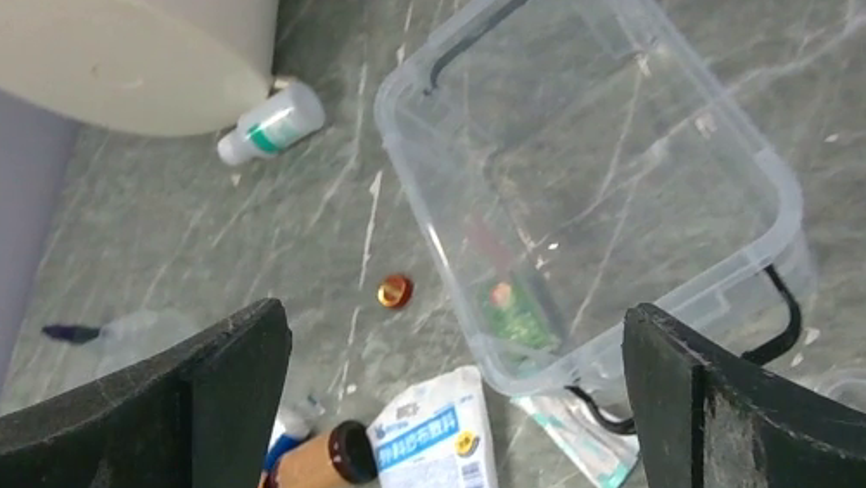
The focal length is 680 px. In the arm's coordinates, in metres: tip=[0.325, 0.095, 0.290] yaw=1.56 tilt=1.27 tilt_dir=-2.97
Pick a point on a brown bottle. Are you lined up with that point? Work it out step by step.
Brown bottle: pixel (327, 466)
Where the gripper would land, going straight down: (734, 403)
Offset right in the image ≈ -0.256 m
Offset up in the image ≈ -0.035 m
Image right, in the arm's axes = (cos(yaw), sin(yaw)) = (cos(1.56), sin(1.56)) = (0.011, 1.000)
Image up, in the arm's axes = (-sin(yaw), cos(yaw)) = (-1.000, 0.011)
Move = offset right × image right + offset up × image up = -0.256 × (0.011, 1.000) + (-0.035) × (-1.000, 0.011) = (0.032, -0.256) m
New position = tip + move = (0.325, 0.095) + (0.032, -0.256) = (0.357, -0.161) m
Length of the move = √(0.032² + (-0.256)²) = 0.258 m
Lined up (within 0.02 m)? 0.258 ≥ 0.02, so no
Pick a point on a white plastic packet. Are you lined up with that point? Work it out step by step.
White plastic packet: pixel (431, 436)
Where the gripper would land, going straight down: (734, 403)
Offset right in the image ≈ -0.192 m
Offset up in the image ≈ -0.015 m
Image right, in the arm's axes = (cos(yaw), sin(yaw)) = (cos(1.56), sin(1.56)) = (0.011, 1.000)
Image up, in the arm's axes = (-sin(yaw), cos(yaw)) = (-1.000, 0.011)
Move = offset right × image right + offset up × image up = -0.192 × (0.011, 1.000) + (-0.015) × (-1.000, 0.011) = (0.013, -0.192) m
New position = tip + move = (0.325, 0.095) + (0.013, -0.192) = (0.338, -0.097) m
Length of the move = √(0.013² + (-0.192)²) = 0.192 m
Lined up (within 0.02 m)? 0.192 ≥ 0.02, so no
